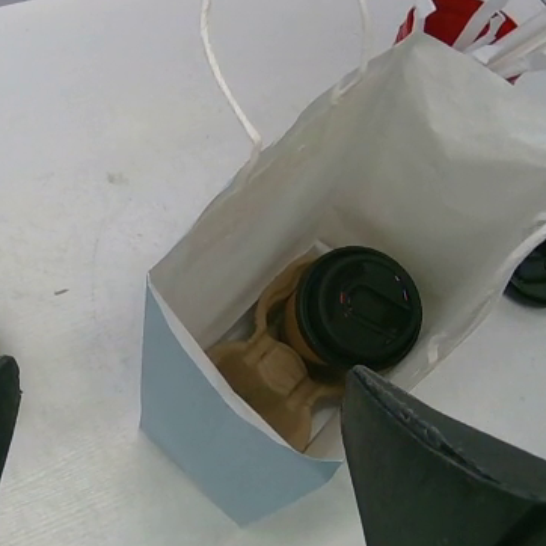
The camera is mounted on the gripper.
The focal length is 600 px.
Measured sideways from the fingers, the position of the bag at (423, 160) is 139 mm right.
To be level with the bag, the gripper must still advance 216 mm.
